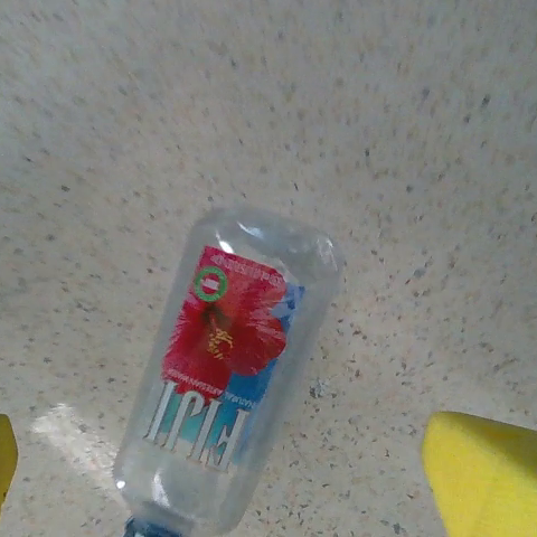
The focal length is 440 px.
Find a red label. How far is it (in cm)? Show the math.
Position in the image: (227, 332)
Endpoints: (207, 398), (255, 263)
Apparent size = sqrt((255 - 207)^2 + (398 - 263)^2) = 143 px
Real size: about 5.1 cm
Depth = focal length * real size / apparent size = 440 * 5.1 / 143 = 15.7 cm
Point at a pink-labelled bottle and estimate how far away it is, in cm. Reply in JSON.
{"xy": [257, 280], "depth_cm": 15.5}
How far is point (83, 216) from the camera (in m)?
0.22
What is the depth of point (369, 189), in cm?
20.3
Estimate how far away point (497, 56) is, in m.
0.20
